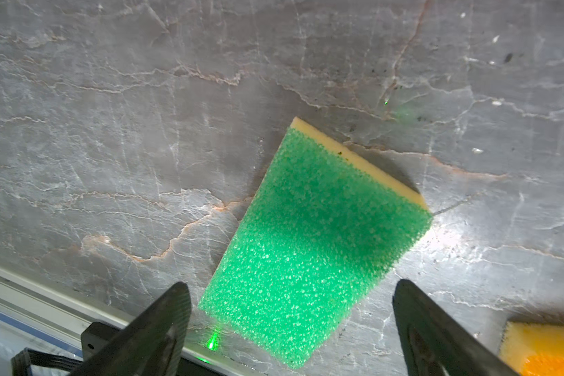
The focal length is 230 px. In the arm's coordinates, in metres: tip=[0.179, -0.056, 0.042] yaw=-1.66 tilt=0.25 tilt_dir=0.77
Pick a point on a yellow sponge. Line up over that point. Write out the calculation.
Yellow sponge: at (550, 353)
Where the gripper would land: (297, 265)
Gap right in the image ≈ 0.116 m
Gap up in the image ≈ -0.032 m
Image right, in the arm's axes = (cos(yaw), sin(yaw)) = (cos(-1.66), sin(-1.66)) = (-0.089, -0.996)
Image up, in the arm's axes = (-sin(yaw), cos(yaw)) = (0.996, -0.089)
Move = gap right × image right + gap up × image up = 0.116 × (-0.089, -0.996) + (-0.032) × (0.996, -0.089) = (-0.042, -0.113) m
New position = tip + move = (0.179, -0.056) + (-0.042, -0.113) = (0.137, -0.169) m
Distance to move = √((-0.042)² + (-0.113)²) = 0.121 m
Lined up to begin with (within 0.02 m)? 0.121 ≥ 0.02, so no
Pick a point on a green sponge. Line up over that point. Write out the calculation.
Green sponge: at (332, 221)
Where the gripper would land: (297, 265)
Gap right in the image ≈ 0.015 m
Gap up in the image ≈ 0.024 m
Image right, in the arm's axes = (cos(yaw), sin(yaw)) = (cos(-1.66), sin(-1.66)) = (-0.089, -0.996)
Image up, in the arm's axes = (-sin(yaw), cos(yaw)) = (0.996, -0.089)
Move = gap right × image right + gap up × image up = 0.015 × (-0.089, -0.996) + 0.024 × (0.996, -0.089) = (0.023, -0.017) m
New position = tip + move = (0.179, -0.056) + (0.023, -0.017) = (0.202, -0.073) m
Distance to move = √(0.023² + (-0.017)²) = 0.029 m
Lined up to begin with (within 0.02 m)? 0.029 ≥ 0.02, so no
